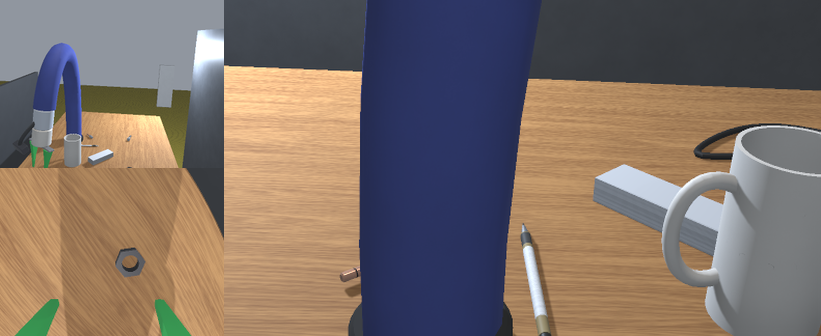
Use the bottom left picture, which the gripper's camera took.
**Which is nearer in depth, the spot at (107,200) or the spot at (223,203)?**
spot at (107,200)

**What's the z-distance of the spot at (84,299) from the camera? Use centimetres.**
14.2

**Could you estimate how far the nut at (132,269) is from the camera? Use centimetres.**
13.1

